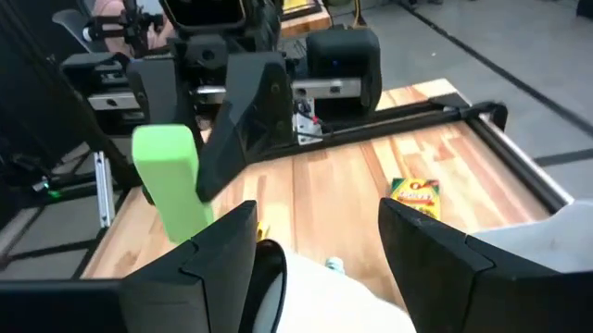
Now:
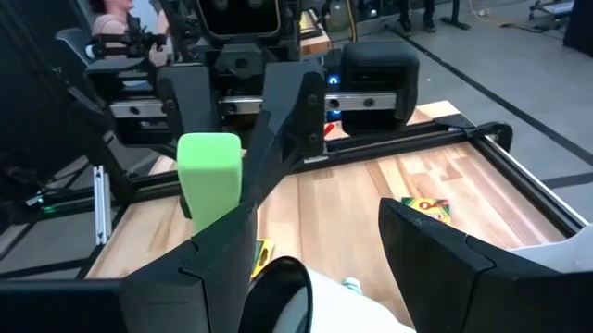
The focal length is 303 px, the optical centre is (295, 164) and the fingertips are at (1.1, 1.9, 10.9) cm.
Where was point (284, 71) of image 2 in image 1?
[245, 63]
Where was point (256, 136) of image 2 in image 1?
[216, 127]
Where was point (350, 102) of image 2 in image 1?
[317, 90]
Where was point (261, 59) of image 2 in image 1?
[226, 51]
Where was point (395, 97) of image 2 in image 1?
[360, 85]
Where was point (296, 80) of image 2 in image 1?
[256, 70]
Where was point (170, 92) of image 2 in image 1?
[140, 85]
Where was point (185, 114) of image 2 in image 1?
[152, 106]
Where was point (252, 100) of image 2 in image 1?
[219, 90]
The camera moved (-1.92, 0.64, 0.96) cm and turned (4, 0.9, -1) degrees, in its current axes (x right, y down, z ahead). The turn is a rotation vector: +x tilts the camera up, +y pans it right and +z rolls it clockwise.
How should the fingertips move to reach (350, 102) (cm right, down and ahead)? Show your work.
Same point in image 1: (317, 90)
Lens distortion: small
Corrected for the turn = (317, 90) rotated by (-4, -0.9, 1) degrees = (313, 112)
Shift in x = 313 − 350 = -37 px
Pixels from centre = 313 − 295 = 18 px
Depth = (focal length × move right − pixels from centre × move ahead) / shift = (303 × (-1.92) − 18 × 0.96) / (-37) = (-581.76 − 17.28) / (-37) = -599.04 / (-37) = 16.2 cm
Right of the camera = (x − centre x) × depth / focal length = (350 − 295) × 16.2 / 303 = 2.9 cm
Down from the camera = (y − centre y) × depth / focal length = (102 − 164) × 16.2 / 303 = -3.3 cm
From the fingertips = (right, down, depth) − fingertips = (2.9, -3.3, 16.2) − (1.1, 1.9, 10.9) = (1.8, -5.2, 5.3) cm
Between the fingers? no
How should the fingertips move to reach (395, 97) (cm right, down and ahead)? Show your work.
Same point in image 1: (360, 85)
Lens distortion: small
Corrected for the turn = (360, 85) rotated by (-4, -0.9, 1) degrees = (355, 109)
Shift in x = 355 − 395 = -40 px
Pixels from centre = 355 − 295 = 60 px
Depth = (focal length × move right − pixels from centre × move ahead) / shift = (303 × (-1.92) − 60 × 0.96) / (-40) = (-581.76 − 57.6) / (-40) = -639.36 / (-40) = 16.0 cm
Right of the camera = (x − centre x) × depth / focal length = (395 − 295) × 16.0 / 303 = 5.3 cm
Down from the camera = (y − centre y) × depth / focal length = (97 − 164) × 16.0 / 303 = -3.5 cm
From the fingertips = (right, down, depth) − fingertips = (5.3, -3.5, 16.0) − (1.1, 1.9, 10.9) = (4.2, -5.4, 5.1) cm
Between the fingers? no
